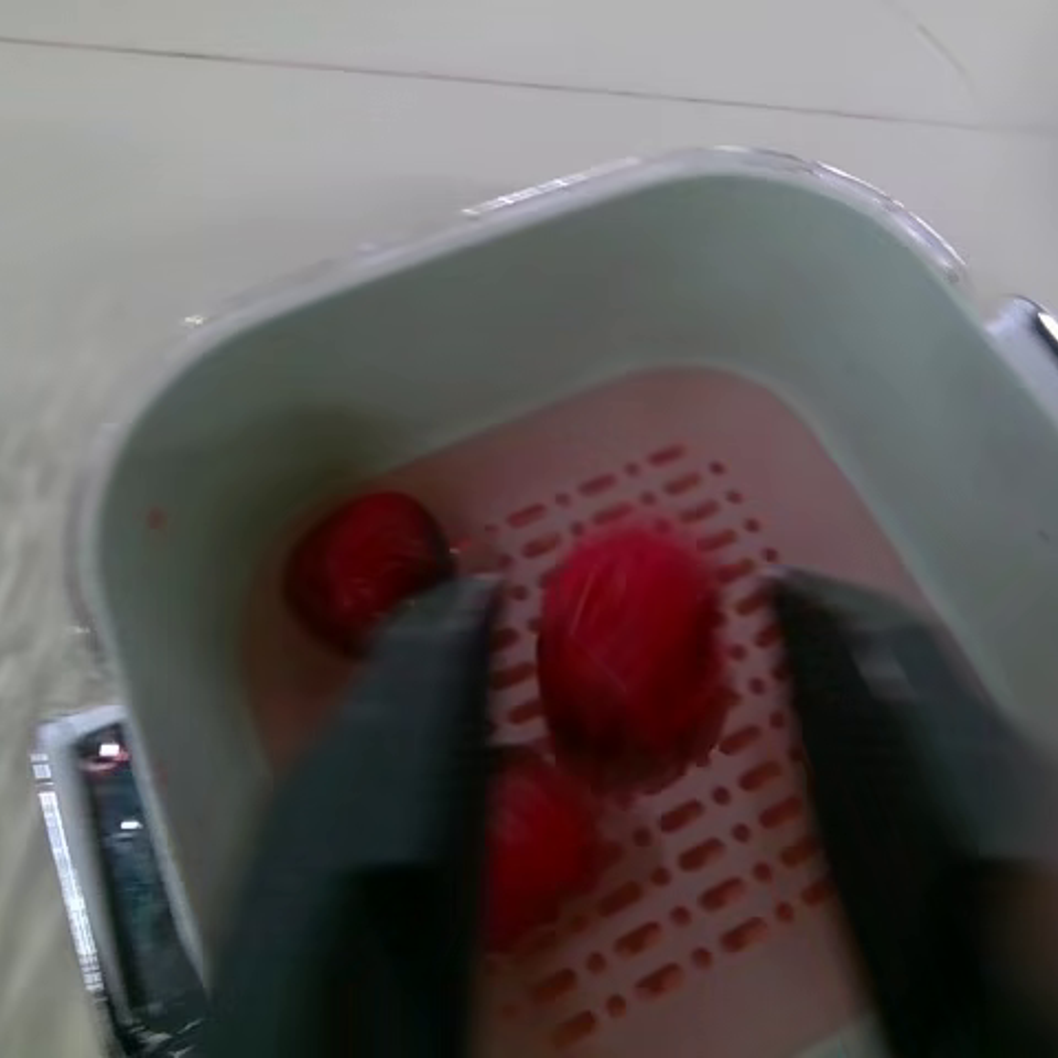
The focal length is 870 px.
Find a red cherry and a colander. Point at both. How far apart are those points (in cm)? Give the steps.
Red cherry: pixel (375, 552), depth ≈ 16.4 cm
Colander: pixel (724, 342), depth ≈ 17.8 cm
Gap in the image plane ≈ 8.1 cm
Depth gap = 17.8 − 16.4 = 1.4 cm
Straight-line distance = √(gap in the image plane² + depth gap²) = √(8.1² + 1.4²) = 8.2 cm
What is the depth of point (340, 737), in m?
0.069
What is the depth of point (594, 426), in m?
0.184
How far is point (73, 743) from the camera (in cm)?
11.4
